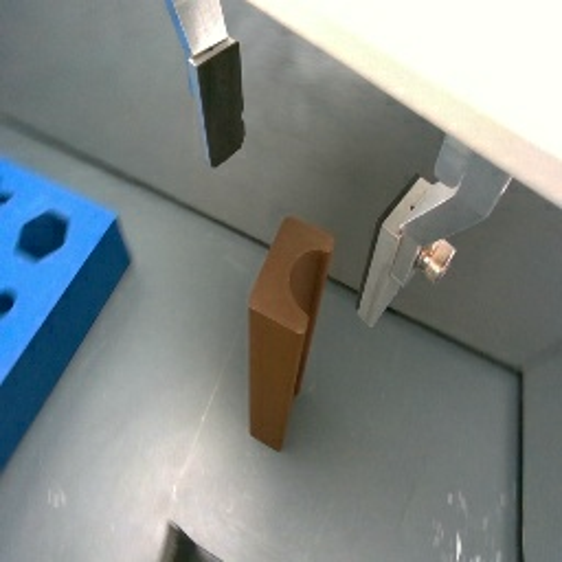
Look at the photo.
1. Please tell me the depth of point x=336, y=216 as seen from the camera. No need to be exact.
0.33 metres
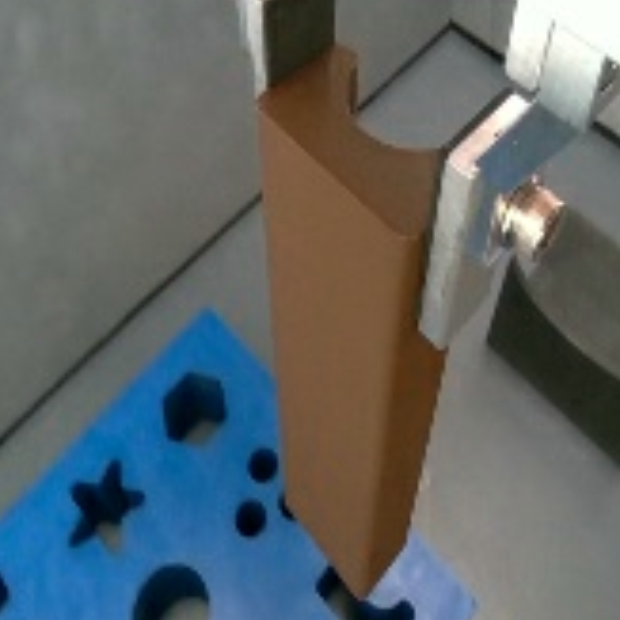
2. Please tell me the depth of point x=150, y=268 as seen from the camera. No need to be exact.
0.48 metres
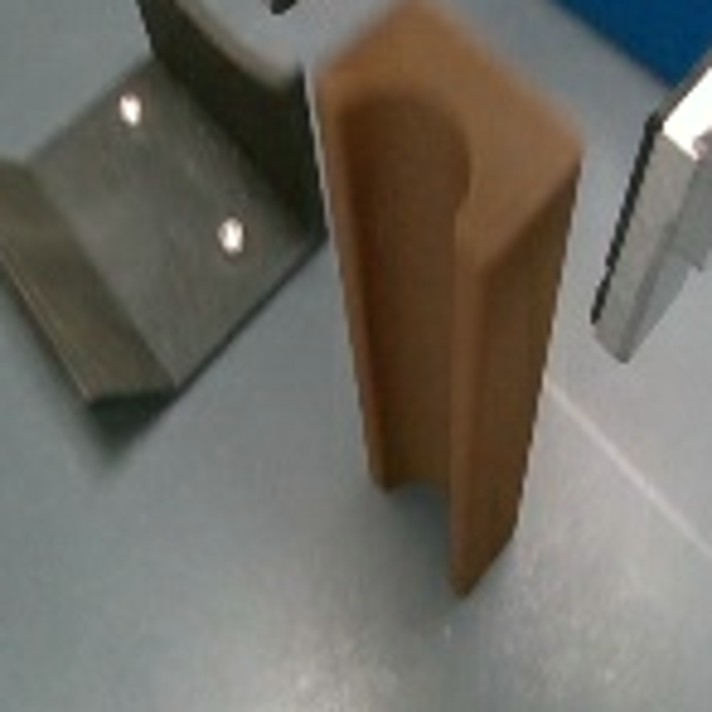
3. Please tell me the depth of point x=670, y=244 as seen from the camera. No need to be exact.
0.11 metres
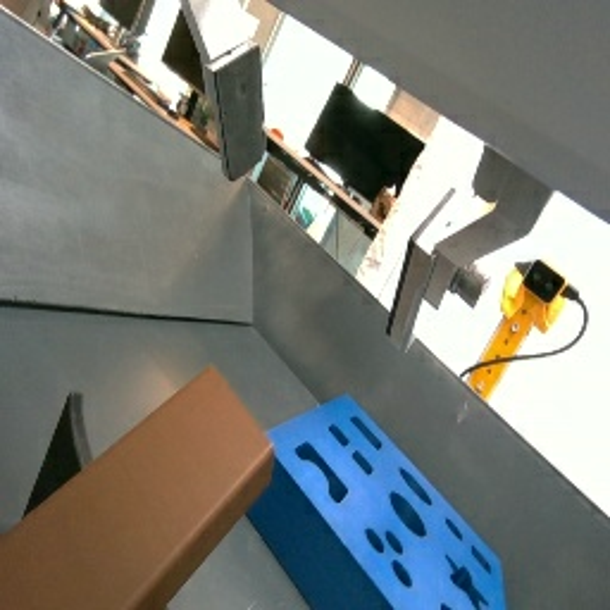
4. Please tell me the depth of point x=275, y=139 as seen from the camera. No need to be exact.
2.21 metres
